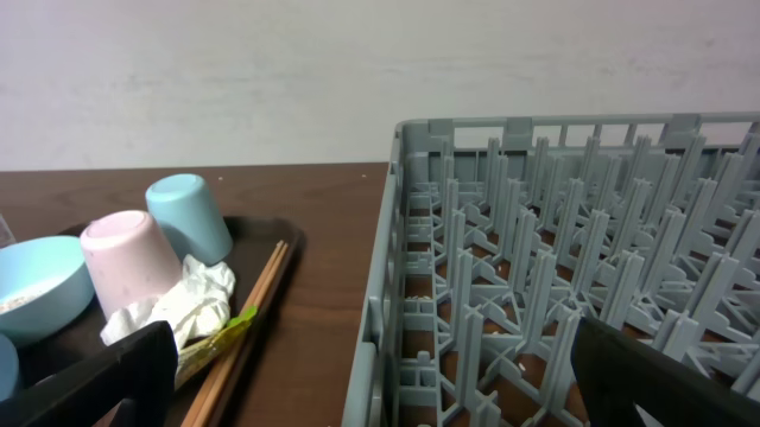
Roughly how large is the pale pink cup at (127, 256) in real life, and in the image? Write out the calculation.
True size ≈ 7.9 cm
Edges: (110, 215), (146, 298)
Size in pixels = √((146 − 110)² + (298 − 215)²) = 90 px
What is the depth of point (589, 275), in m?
0.314
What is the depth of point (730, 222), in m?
0.405
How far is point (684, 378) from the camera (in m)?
0.064
